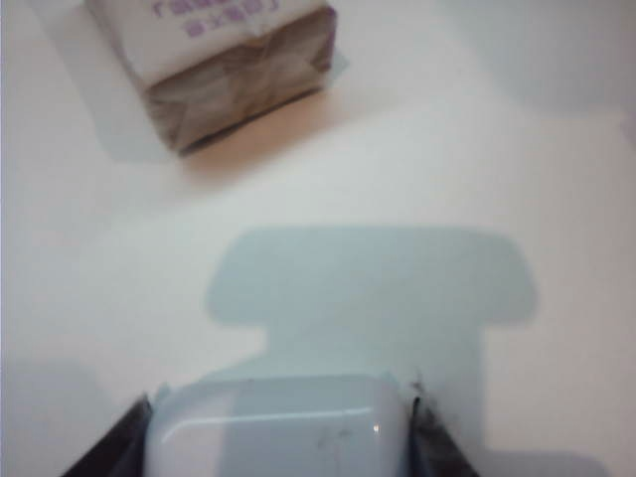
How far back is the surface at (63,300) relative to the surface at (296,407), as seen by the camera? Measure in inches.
~1.1 inches

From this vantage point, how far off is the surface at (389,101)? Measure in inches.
~5.2 inches

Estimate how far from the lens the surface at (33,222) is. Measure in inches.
~4.8 inches

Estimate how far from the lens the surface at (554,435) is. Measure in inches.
~4.1 inches

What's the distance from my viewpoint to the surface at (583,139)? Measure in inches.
~5.0 inches

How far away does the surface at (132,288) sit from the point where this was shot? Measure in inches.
~4.6 inches

